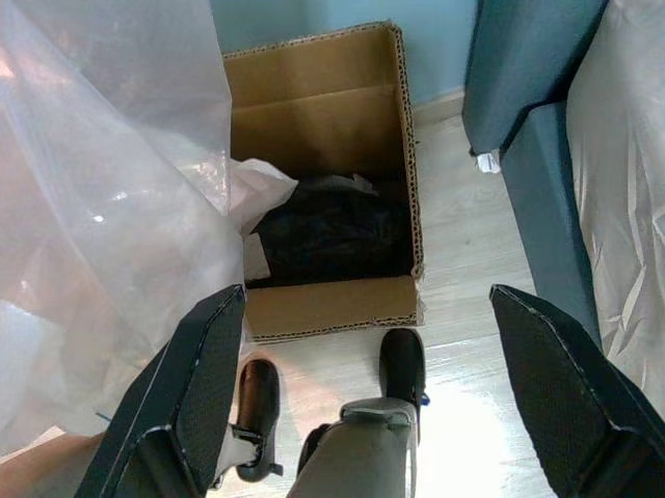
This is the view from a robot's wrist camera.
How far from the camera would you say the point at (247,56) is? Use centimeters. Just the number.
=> 44.6
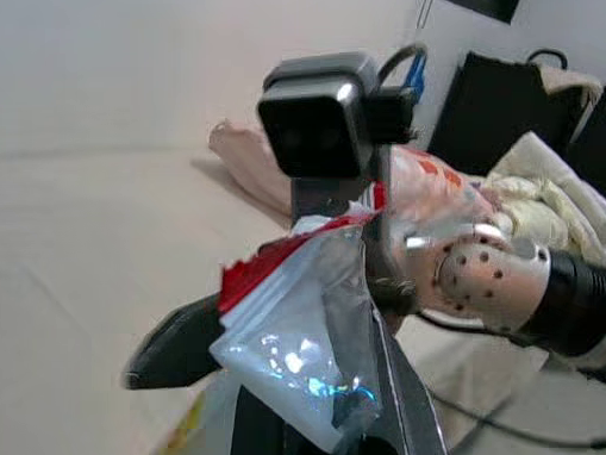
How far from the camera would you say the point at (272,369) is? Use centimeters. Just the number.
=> 6.8
